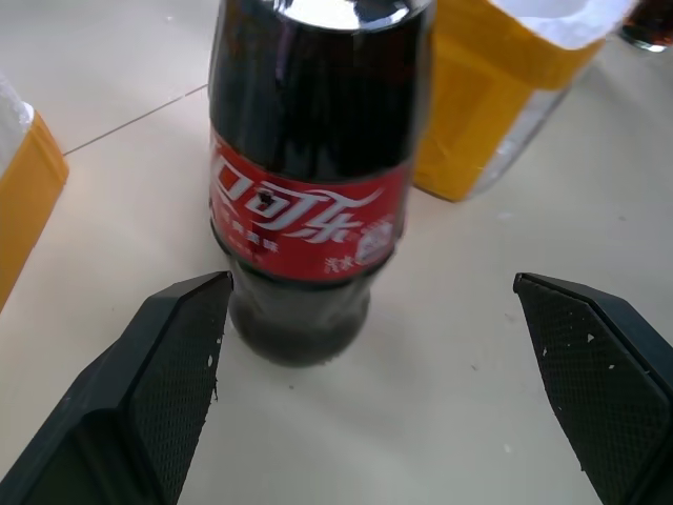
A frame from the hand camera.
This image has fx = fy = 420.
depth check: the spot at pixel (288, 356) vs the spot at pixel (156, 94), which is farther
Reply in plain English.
The spot at pixel (156, 94) sits farther back.
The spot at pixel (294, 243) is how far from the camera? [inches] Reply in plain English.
I'd estimate 3.9 inches.
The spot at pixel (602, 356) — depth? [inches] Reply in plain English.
The spot at pixel (602, 356) sits about 2.8 inches away.
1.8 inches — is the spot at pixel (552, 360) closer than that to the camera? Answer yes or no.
no
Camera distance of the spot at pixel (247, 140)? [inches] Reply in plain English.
About 3.4 inches from the camera.
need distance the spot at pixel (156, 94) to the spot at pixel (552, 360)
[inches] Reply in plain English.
About 8.6 inches.
